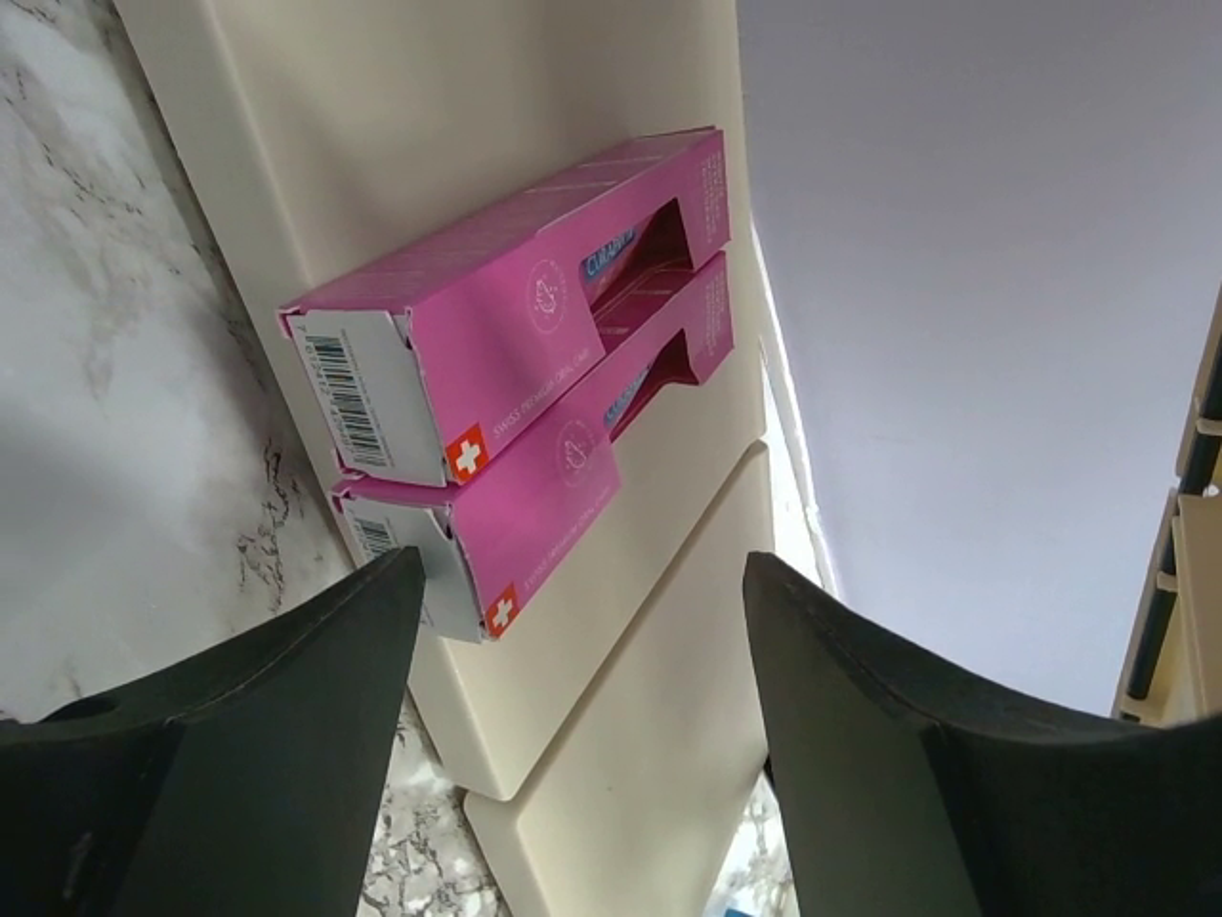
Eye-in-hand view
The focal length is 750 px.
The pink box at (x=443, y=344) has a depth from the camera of 0.133 m.
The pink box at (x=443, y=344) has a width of 0.047 m.
